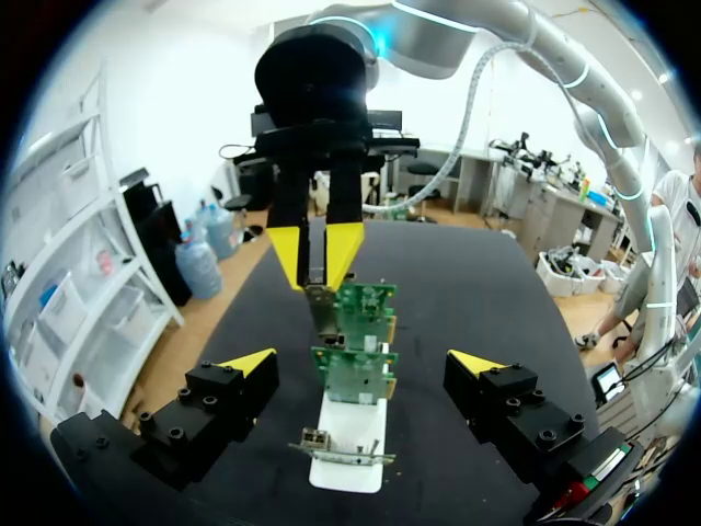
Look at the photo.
[request] Guess how far the surface at x=208, y=151 is from the lens. Give it in centimetres. Reply in plain English.
[reply] Estimated at 180.4 centimeters.
[request] Looking at this photo, is the boards located at x=353, y=374 or the surface at x=278, y=287 farther from where the picture was taken? Reply in plain English.
[reply] The surface at x=278, y=287 is the farther one.
[request] Of the two, the surface at x=273, y=453 and the surface at x=291, y=349, which one is farther back? Reply in plain English.
[reply] Farther: the surface at x=291, y=349
[request] I want to know how far the surface at x=468, y=352 is from the camera. Give it in centimetres. Reply in plain English.
[reply] Roughly 31.6 centimeters from the viewpoint.
[request] Could you work out the distance between the surface at x=278, y=287 and the boards located at x=353, y=374, in centimetres? Reply in plain English.
[reply] Straight line: 29.7 centimeters.
[request] How far does the surface at x=434, y=155 lie from the point of view of this shot, in centimetres? Reply in plain English.
[reply] Estimated at 222.9 centimeters.
[request] From where this photo was taken, how far away is the surface at x=432, y=378, in centimetres? Reply in plain English.
[reply] Around 28.7 centimeters.
